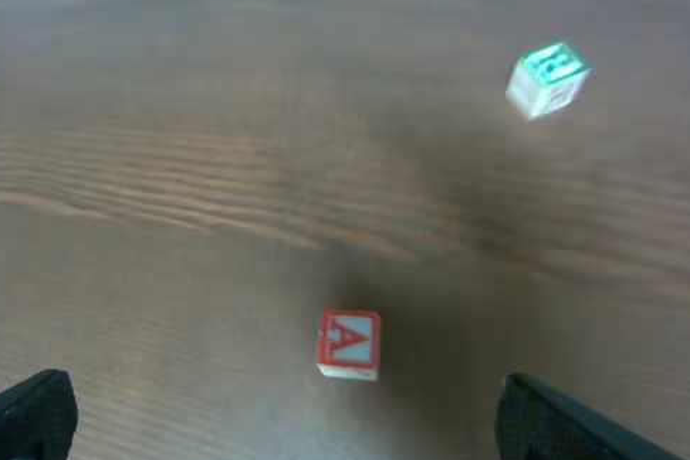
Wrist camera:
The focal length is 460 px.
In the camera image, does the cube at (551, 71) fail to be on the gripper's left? yes
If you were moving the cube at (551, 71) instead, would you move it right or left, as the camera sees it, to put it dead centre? left
